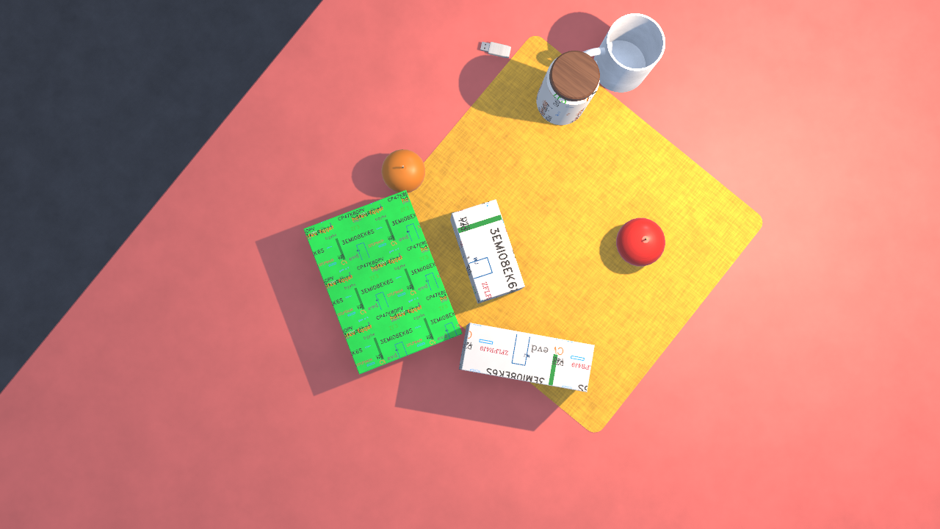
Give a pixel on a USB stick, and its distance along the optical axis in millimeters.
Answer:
[496, 49], 1456 millimeters

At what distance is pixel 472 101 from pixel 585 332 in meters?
0.36

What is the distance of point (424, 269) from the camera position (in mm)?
1370

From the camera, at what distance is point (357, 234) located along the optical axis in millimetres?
1370

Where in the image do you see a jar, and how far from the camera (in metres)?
(568,87), 1.317 metres

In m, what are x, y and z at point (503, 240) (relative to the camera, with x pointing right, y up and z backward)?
(0.045, 0.032, -1.369)

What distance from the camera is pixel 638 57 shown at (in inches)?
57.83

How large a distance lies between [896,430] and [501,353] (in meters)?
0.58

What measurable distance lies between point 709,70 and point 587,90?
0.26 meters

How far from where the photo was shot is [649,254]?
1.39 meters

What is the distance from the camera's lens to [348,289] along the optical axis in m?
1.36

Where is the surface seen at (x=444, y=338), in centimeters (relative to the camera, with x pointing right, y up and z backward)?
(-3.4, -9.8, -136.3)

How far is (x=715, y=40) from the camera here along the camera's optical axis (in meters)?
1.48

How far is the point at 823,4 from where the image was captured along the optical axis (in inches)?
58.83

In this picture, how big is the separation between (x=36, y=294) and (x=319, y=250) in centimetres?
107.9

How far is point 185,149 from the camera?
2.21 m

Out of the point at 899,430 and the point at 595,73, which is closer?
the point at 595,73

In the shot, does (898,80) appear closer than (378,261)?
No
